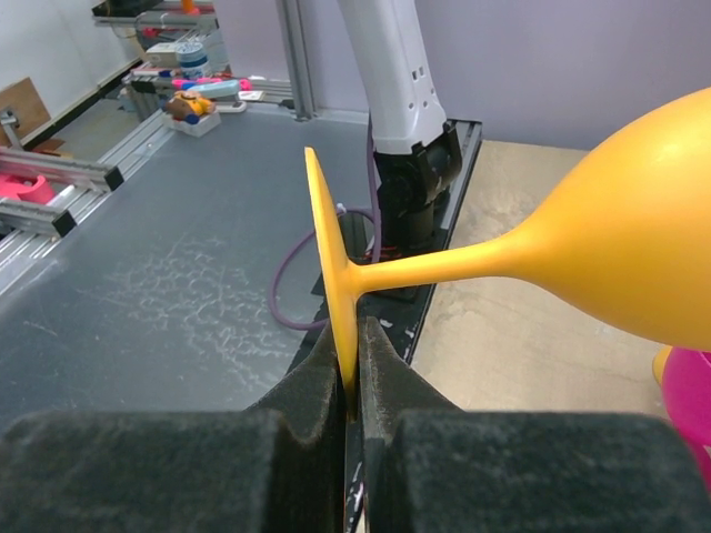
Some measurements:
> How far is the surface at (58,140) from where the picture was taken, in inches?
It's roughly 101.7 inches from the lens.
> In the actual world, the surface at (347,23) is how far from the surface at (493,81), in inches?
Looks like 14.7 inches.
> Does the surface at (543,492) lie beyond 2.6 inches of the camera?
Nope.
> Could you estimate how far the surface at (500,109) is from the camera, in inches?
Roughly 29.5 inches from the viewpoint.
> Could you tell me how far apart the surface at (58,140) and the surface at (480,138) really are, in inches?
About 101.9 inches, straight-line.
> Is the surface at (480,138) more in the foreground than the surface at (269,480)?
Nope.
> I want the one farther from the camera, the surface at (347,23) or the surface at (493,81).
I think the surface at (493,81).
